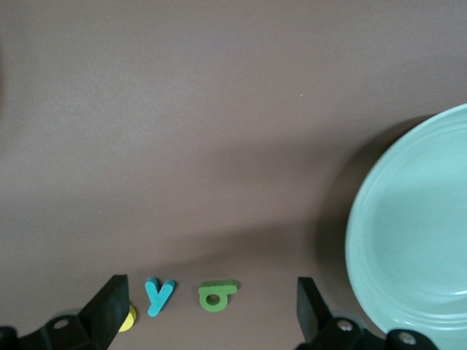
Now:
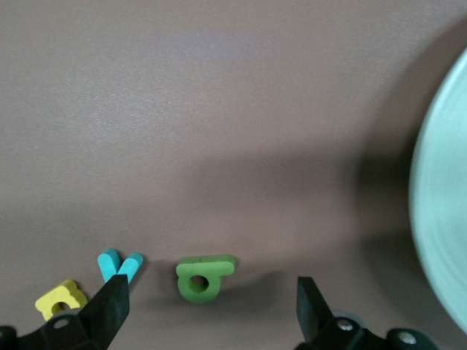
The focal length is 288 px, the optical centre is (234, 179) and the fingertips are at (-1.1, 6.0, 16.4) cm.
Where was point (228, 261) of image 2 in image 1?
[232, 284]
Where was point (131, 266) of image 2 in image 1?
[167, 290]
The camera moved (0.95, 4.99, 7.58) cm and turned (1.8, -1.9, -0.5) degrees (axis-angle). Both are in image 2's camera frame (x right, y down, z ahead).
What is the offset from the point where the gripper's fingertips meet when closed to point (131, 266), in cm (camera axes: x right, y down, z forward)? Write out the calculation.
In image 1: (167, 290)
Lens distortion: small
Corrected for the turn = (167, 290) rotated by (-1.8, 1.9, 0.5) degrees = (175, 299)
Parallax in x = 175 − 131 = 44 px
Pixels from centre = 175 − 234 = -59 px
Depth = (focal length × move right − pixels from centre × move ahead) / parallax = (288 × 0.95 − (-59) × 7.58) / 44 = (273.6 − (-447.22)) / 44 = 720.82 / 44 = 16.4 cm
Right of the camera = (x − centre x) × depth / focal length = (131 − 234) × 16.4 / 288 = -5.9 cm
Down from the camera = (y − centre y) × depth / focal length = (266 − 179) × 16.4 / 288 = 5.0 cm
From the fingertips = (right, down, depth) − fingertips = (-5.9, 5.0, 16.4) − (-1.1, 6.0, 16.4) = (-4.8, -1.0, 0.0) cm
Between the fingers? maybe
